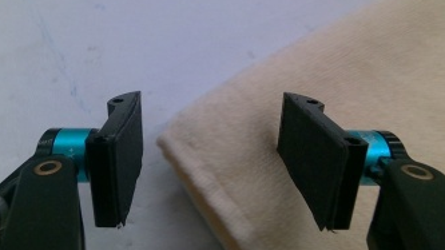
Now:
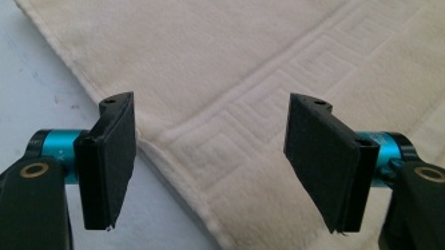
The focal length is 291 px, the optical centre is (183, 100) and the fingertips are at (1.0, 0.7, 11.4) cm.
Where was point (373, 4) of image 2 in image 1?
out of view
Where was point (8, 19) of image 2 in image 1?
[46, 1]
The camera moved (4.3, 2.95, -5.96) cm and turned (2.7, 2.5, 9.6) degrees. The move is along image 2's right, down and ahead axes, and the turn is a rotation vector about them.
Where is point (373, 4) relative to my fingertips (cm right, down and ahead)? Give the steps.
Same point in image 1: out of view, so can't triangulate
Depth by eye ≈ 22.7 cm
Right of the camera ≈ 15.0 cm
Down from the camera ≈ -7.6 cm
From the fingertips = (right, down, depth) - fingertips = (15.0, -7.6, 22.7) - (1.0, 0.7, 11.4) = (14.0, -8.3, 11.3) cm
Between the fingers? no
